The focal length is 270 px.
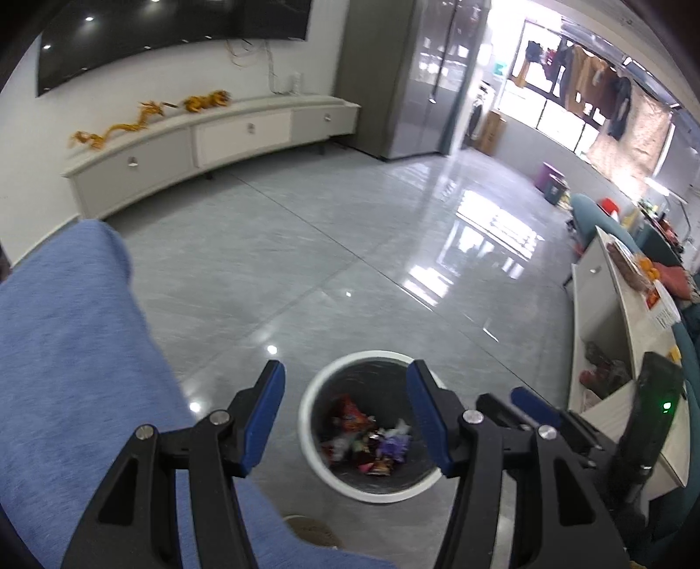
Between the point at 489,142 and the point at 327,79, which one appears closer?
the point at 327,79

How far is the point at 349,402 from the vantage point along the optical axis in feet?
1.702

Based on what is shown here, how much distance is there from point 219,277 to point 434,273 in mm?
814

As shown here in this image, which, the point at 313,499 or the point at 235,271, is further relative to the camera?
the point at 235,271

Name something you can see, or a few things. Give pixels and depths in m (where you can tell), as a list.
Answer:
- person [74,350]
- open shelf [613,350]
- dark liner [339,388]: 0.484 m
- glossy grey tiled floor [350,244]: 1.071 m

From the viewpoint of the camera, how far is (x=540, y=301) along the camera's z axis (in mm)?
1073

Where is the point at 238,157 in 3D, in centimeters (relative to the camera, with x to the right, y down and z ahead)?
(-58.3, -74.2, 123.5)

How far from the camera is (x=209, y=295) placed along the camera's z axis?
79.2cm

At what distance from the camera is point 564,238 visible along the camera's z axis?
1.761 m

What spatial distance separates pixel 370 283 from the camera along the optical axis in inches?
37.09

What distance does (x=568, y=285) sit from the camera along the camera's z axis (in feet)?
4.125

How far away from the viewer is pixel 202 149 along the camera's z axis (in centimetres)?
103.9

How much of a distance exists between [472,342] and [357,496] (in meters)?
0.704

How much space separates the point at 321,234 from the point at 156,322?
71.6cm

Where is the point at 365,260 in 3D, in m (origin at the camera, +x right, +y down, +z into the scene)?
(0.073, -0.133, 1.022)

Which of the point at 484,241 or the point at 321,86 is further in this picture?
the point at 321,86

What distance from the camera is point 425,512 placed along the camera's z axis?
18.51 inches

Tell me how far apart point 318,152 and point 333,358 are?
1.590 metres
